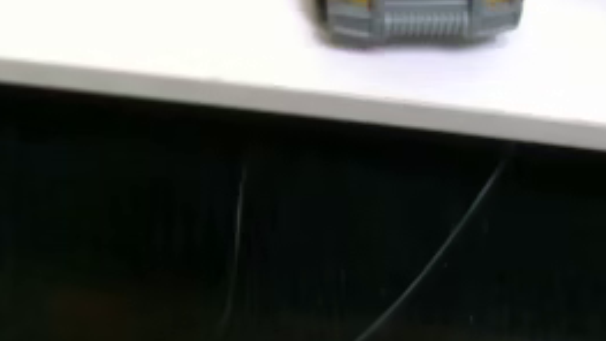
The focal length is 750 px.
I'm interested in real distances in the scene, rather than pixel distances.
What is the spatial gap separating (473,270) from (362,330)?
5.2cm

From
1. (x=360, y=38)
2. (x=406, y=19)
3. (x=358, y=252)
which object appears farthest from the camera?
(x=358, y=252)

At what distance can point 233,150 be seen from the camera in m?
0.333

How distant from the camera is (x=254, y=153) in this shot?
13.06 inches

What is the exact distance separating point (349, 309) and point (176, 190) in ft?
0.302

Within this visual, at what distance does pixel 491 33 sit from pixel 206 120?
0.522ft

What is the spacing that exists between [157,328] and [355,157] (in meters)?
0.111

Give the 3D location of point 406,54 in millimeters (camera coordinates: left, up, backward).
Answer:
(-33, 36, -236)

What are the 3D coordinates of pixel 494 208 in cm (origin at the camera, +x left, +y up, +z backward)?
(-8.1, -1.6, -31.0)

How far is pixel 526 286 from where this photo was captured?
0.289m

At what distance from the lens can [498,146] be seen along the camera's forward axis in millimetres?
328

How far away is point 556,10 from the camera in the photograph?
0.244 m

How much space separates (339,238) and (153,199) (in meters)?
0.081

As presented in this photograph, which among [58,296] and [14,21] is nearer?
[14,21]

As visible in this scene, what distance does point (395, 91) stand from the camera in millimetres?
228

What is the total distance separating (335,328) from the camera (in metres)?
0.281

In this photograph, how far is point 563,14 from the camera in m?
0.243

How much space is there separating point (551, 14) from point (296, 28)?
0.082 m

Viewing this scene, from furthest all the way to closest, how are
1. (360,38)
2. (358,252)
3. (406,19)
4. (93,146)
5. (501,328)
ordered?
(93,146)
(358,252)
(501,328)
(360,38)
(406,19)

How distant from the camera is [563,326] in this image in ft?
0.912

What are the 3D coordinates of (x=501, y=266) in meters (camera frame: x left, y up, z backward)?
(-0.080, -0.038, -0.294)

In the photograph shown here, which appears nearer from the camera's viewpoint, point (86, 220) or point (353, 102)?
point (353, 102)

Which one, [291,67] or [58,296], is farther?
[58,296]
